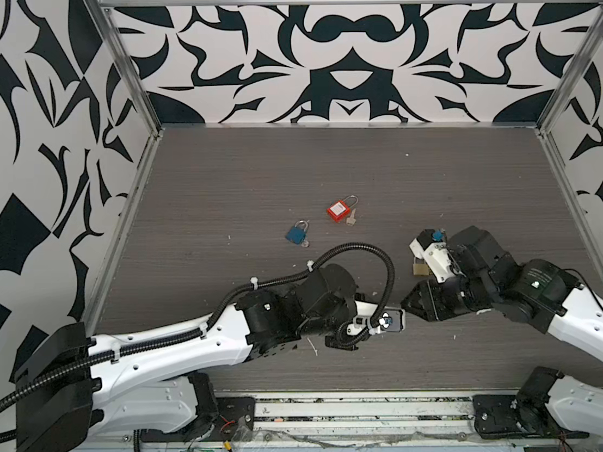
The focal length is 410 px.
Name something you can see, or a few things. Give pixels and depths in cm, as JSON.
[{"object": "blue padlock", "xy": [296, 234], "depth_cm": 99.8}, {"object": "aluminium front rail", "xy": [278, 418], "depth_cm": 76.3}]
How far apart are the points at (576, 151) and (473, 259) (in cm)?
75.7
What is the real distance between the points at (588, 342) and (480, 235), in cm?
17.5
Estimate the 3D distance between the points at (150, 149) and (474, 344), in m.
1.020
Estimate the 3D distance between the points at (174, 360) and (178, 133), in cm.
87.9
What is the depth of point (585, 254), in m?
0.983
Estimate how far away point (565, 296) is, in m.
0.518
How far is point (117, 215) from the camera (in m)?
1.093
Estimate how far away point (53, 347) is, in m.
0.433
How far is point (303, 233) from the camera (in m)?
0.998
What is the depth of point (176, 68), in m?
1.124
